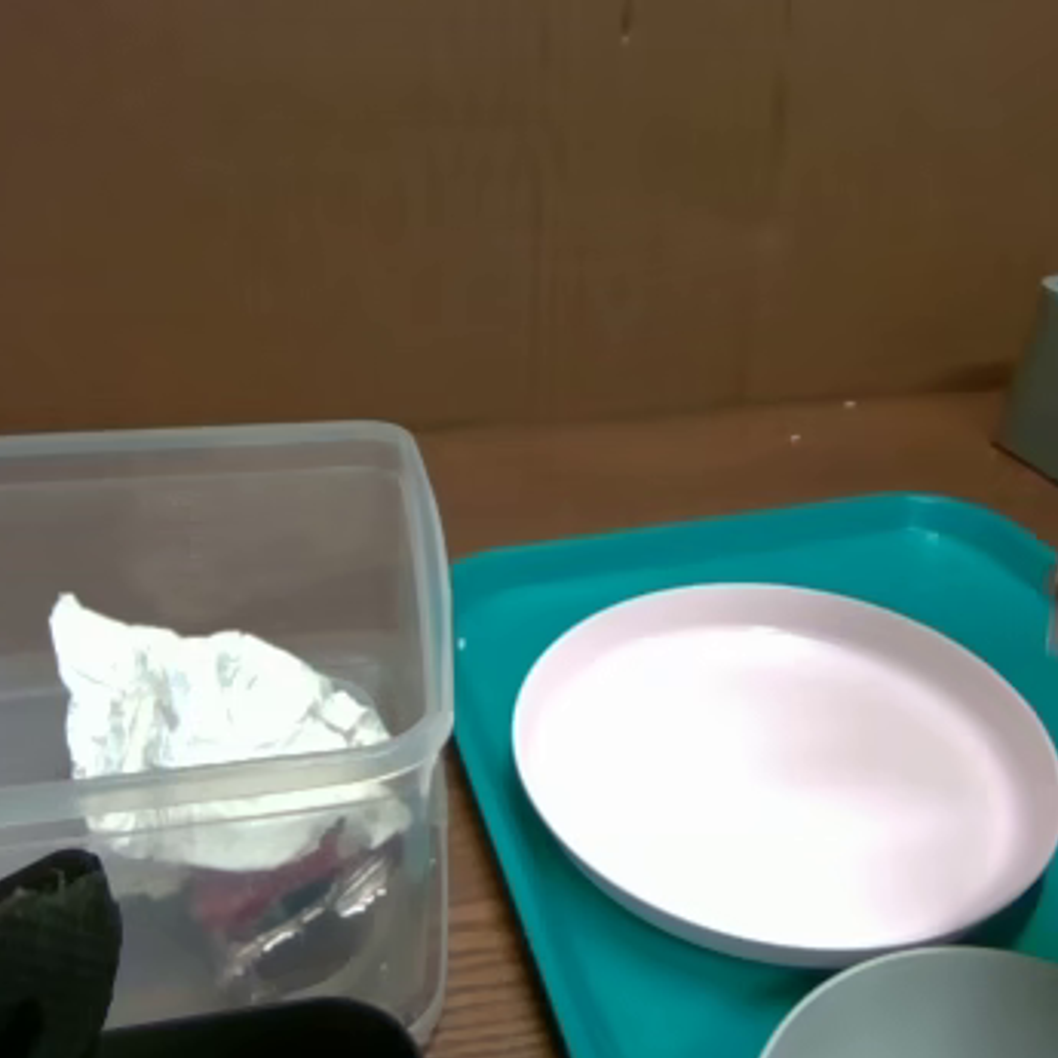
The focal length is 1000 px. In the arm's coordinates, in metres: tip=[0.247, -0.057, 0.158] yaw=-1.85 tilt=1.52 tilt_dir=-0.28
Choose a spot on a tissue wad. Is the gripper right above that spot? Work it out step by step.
Tissue wad: pixel (182, 700)
Going straight down, the gripper lands: below the picture
Error right in the picture: about -0.116 m
Error up in the picture: about 0.164 m
Picture right, in the arm's axes = (cos(yaw), sin(yaw)) = (cos(-1.85), sin(-1.85)) = (-0.276, -0.961)
Picture up, in the arm's axes = (-sin(yaw), cos(yaw)) = (0.961, -0.276)
Move = error right * picture right + error up * picture up = -0.116 * (-0.276, -0.961) + 0.164 * (0.961, -0.276) = (0.190, 0.066) m
New position = tip + move = (0.247, -0.057) + (0.190, 0.066) = (0.437, 0.009) m
Distance to move = sqrt(0.190^2 + 0.066^2) = 0.201 m
Lined up (within 0.02 m)? 0.201 >= 0.02, so no
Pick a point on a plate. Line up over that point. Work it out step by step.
Plate: pixel (789, 765)
Going straight down, the gripper lands: below the picture
Error right in the picture: about 0.077 m
Error up in the picture: about 0.209 m
Picture right, in the arm's axes = (cos(yaw), sin(yaw)) = (cos(-1.85), sin(-1.85)) = (-0.276, -0.961)
Picture up, in the arm's axes = (-sin(yaw), cos(yaw)) = (0.961, -0.276)
Move = error right * picture right + error up * picture up = 0.077 * (-0.276, -0.961) + 0.209 * (0.961, -0.276) = (0.180, -0.132) m
New position = tip + move = (0.247, -0.057) + (0.180, -0.132) = (0.427, -0.189) m
Distance to move = sqrt(0.180^2 + (-0.132)^2) = 0.223 m
Already lined up (within 0.02 m)? 0.223 >= 0.02, so no
